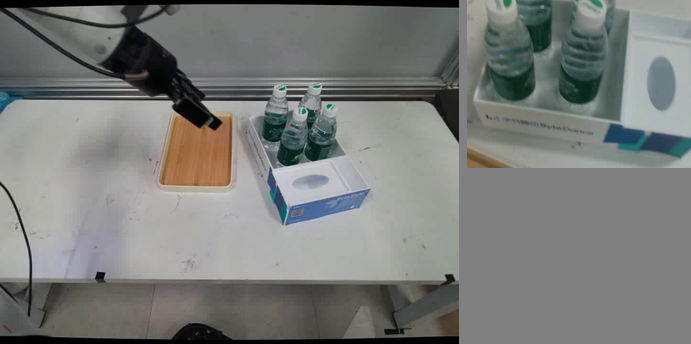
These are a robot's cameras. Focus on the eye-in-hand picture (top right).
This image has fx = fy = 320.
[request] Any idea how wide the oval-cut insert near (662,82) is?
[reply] about 3.8 centimetres
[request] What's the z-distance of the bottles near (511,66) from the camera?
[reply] about 38.6 centimetres
